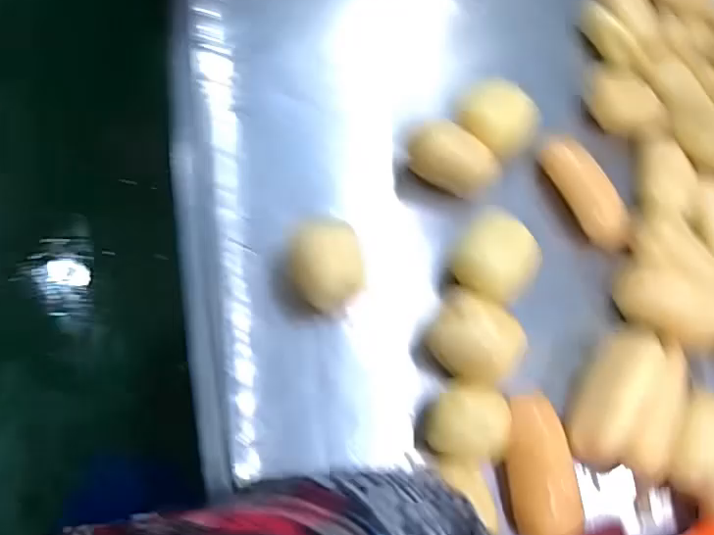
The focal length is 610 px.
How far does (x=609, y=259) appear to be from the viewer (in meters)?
0.676

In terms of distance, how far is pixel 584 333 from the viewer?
644mm

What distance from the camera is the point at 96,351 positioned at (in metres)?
1.325

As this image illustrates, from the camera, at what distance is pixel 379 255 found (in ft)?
6.221

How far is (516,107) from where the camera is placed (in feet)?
2.204

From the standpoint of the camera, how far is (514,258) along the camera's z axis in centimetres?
60.5

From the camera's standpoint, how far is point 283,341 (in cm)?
56.6

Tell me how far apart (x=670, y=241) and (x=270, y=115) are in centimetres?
48.1

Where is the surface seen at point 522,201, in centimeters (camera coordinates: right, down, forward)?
(19.3, -8.0, 69.0)

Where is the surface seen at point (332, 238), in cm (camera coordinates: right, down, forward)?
(-2.2, -2.6, 53.8)

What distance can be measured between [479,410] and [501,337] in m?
0.073

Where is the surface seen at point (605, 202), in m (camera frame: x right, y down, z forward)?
(0.296, -0.084, 0.679)

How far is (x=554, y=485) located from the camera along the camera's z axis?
0.534m

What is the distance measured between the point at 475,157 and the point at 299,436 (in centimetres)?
33.3

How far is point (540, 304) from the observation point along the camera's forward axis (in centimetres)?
65.0

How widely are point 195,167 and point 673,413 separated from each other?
565 mm
